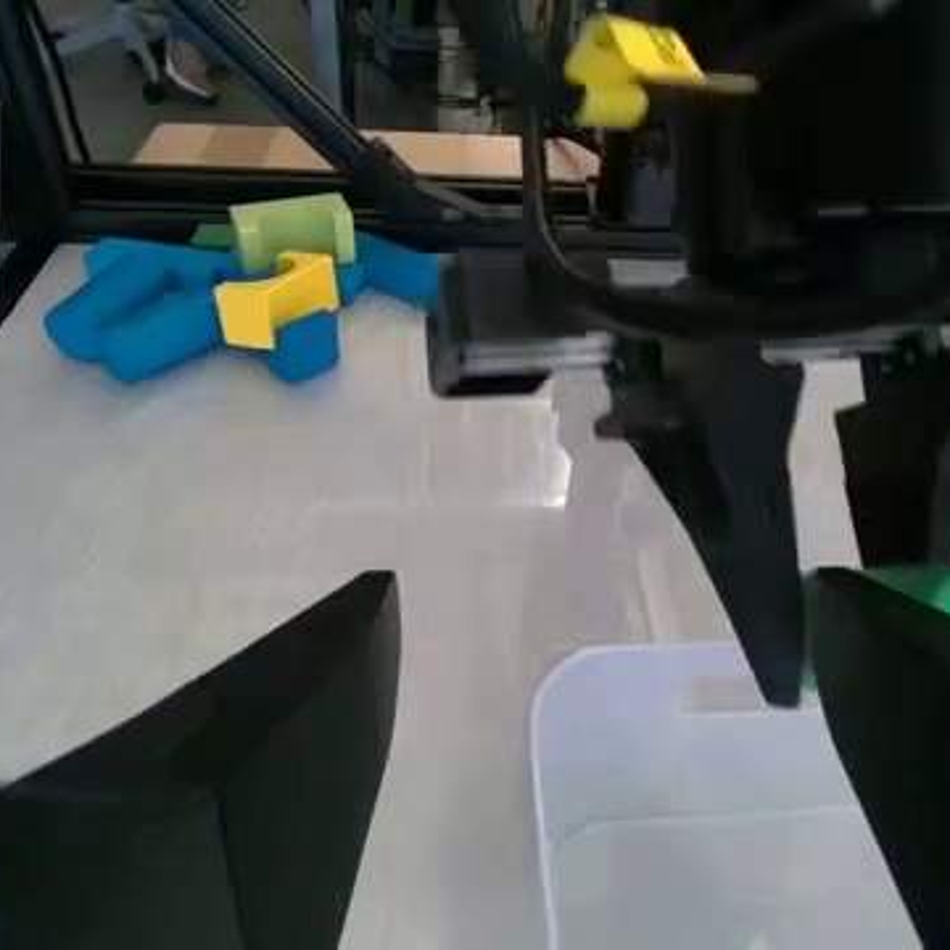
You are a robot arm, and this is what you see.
Will moving the gripper forward by 7 inches overshoot the yellow block at (262, 304) at the fingertips?
Options: Yes | No
No
State whether the green block at (296, 222) appears to the left or right of the gripper in the photo.
Options: left | right
left
From the camera's view, is the yellow block at (262, 304) to the right of my hand?
Options: No | Yes
No
hey, quick one: which side does the blue block at (302, 357) need to scoot toward to be centred horizontally in the picture?
Options: right | left
right
Should the gripper be moved down or up in the picture so that it moves toward the green block at (296, 222)?
Options: down | up
up
